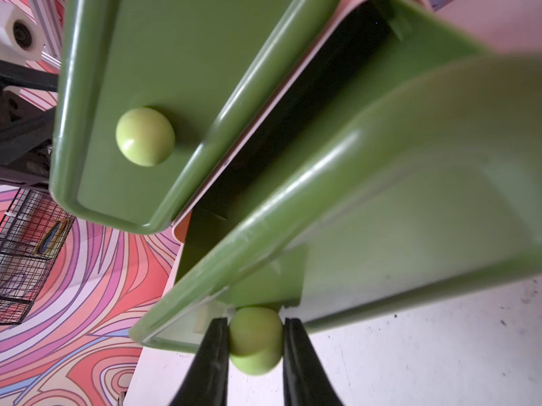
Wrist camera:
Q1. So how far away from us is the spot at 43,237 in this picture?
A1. 48.6 cm

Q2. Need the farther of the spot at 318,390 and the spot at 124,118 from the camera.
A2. The spot at 124,118

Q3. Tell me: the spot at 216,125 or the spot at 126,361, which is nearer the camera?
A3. The spot at 216,125

